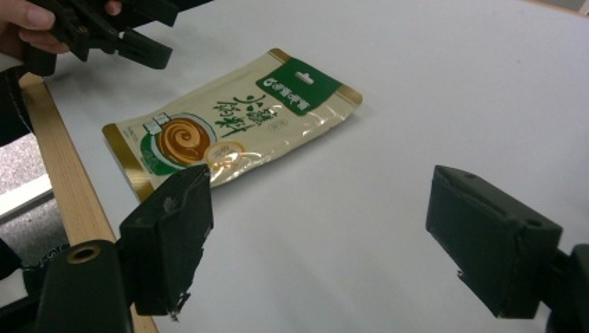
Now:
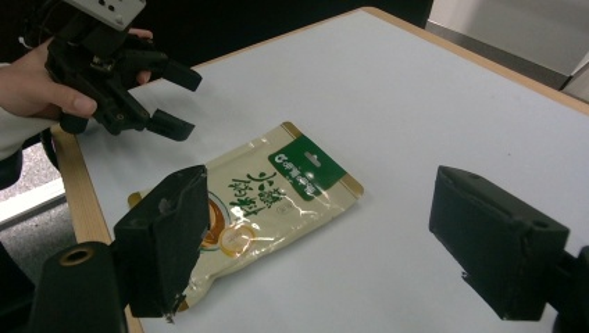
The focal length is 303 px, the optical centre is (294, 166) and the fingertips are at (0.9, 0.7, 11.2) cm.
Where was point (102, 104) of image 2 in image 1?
[60, 15]
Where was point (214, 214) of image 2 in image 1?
[198, 133]
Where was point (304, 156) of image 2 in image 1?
[295, 76]
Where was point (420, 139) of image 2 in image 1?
[419, 55]
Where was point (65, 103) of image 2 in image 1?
[18, 15]
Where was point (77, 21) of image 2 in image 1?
out of view
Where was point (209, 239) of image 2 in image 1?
[192, 156]
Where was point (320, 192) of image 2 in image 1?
[314, 106]
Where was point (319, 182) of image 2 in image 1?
[313, 97]
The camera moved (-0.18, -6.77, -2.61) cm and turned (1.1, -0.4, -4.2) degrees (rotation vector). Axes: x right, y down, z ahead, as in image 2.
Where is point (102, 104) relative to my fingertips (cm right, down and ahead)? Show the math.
Match in image 1: (60, 15)
Lens distortion: small
With the camera's turn undone = (60, 15) rotated by (-1.1, 0.4, 4.2) degrees = (77, 7)
Shift in y = 7 − 104 = -97 px
Pixels from centre = 7 − 166 = -159 px
Depth = (focal length × move down − pixels from centre × move ahead) ÷ shift = (303 × (-6.77) − (-159) × (-2.61)) ÷ (-97) = (-2051.31 − 414.99) ÷ (-97) = -2466.3 ÷ (-97) = 25.4 cm
Right of the camera ≈ -16.3 cm
Down from the camera ≈ -5.2 cm
From the fingertips = (right, down, depth) − fingertips = (-16.3, -5.2, 25.4) − (0.9, 0.7, 11.2) = (-17.2, -5.9, 14.2) cm
Is that point where the fingertips would close? no
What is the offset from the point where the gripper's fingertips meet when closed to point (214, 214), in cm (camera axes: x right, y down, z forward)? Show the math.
Match in image 1: (198, 133)
Lens distortion: small
With the camera's turn undone = (198, 133) rotated by (-1.1, 0.4, 4.2) degrees = (203, 132)
Shift in y = 132 − 214 = -82 px
Pixels from centre = 132 − 166 = -34 px
Depth = (focal length × move down − pixels from centre × move ahead) ÷ shift = (303 × (-6.77) − (-34) × (-2.61)) ÷ (-82) = (-2051.31 − 88.74) ÷ (-82) = -2140.05 ÷ (-82) = 26.1 cm
Right of the camera = (x − centre x) × depth ÷ focal length = (214 − 294) × 26.1 ÷ 303 = -6.9 cm
Down from the camera = (y − centre y) × depth ÷ focal length = (214 − 166) × 26.1 ÷ 303 = 4.1 cm
From the fingertips = (right, down, depth) − fingertips = (-6.9, 4.1, 26.1) − (0.9, 0.7, 11.2) = (-7.8, 3.4, 14.9) cm
Is that point where the fingertips would close? no
